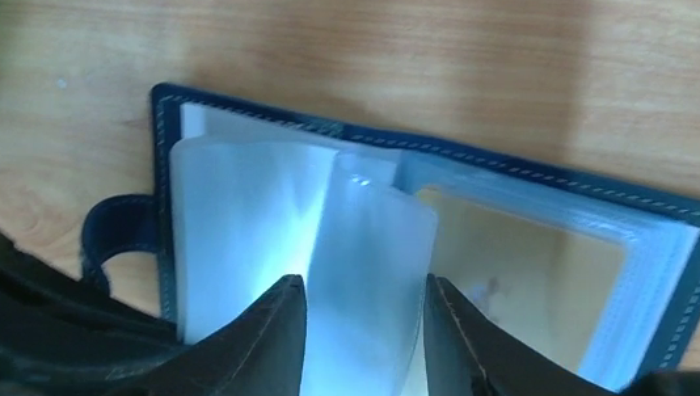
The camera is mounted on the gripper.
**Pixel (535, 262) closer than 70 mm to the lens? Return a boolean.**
false

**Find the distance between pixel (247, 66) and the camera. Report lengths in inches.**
6.4 in.

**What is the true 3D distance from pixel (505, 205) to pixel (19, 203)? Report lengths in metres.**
It comes to 0.172 m.

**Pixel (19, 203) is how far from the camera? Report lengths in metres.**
0.207 m, roughly.

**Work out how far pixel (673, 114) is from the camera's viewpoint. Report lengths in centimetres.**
Approximately 13.4 cm.

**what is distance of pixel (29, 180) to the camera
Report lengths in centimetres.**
Roughly 20.2 cm from the viewpoint.

